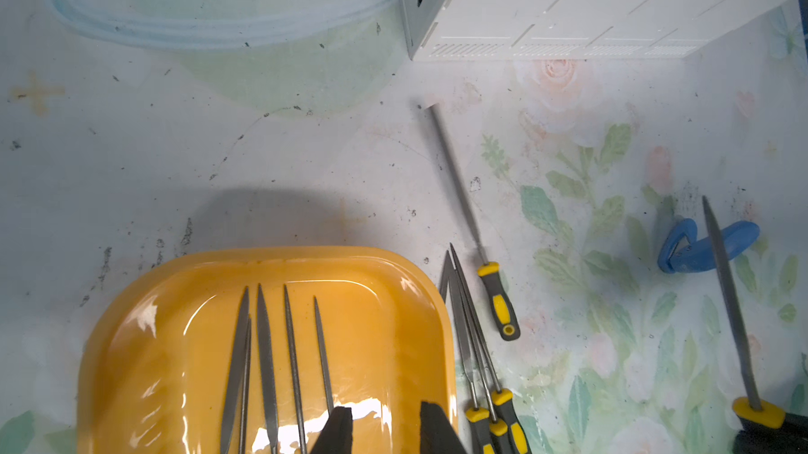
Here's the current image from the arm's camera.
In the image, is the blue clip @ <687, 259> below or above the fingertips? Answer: above
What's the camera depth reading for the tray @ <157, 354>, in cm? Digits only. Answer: 16.8
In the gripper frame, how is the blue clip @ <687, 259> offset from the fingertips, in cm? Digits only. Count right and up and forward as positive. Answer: 28.8, -5.8, 18.6
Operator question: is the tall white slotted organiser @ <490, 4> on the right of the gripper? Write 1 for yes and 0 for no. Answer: 1
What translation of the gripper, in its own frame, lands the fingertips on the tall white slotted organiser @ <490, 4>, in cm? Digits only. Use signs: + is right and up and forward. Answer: 6.7, 12.6, 17.5
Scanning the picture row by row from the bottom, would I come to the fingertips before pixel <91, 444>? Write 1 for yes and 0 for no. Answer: 0
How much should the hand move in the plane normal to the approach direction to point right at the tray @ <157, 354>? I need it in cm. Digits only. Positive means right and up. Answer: -12.7, -4.1
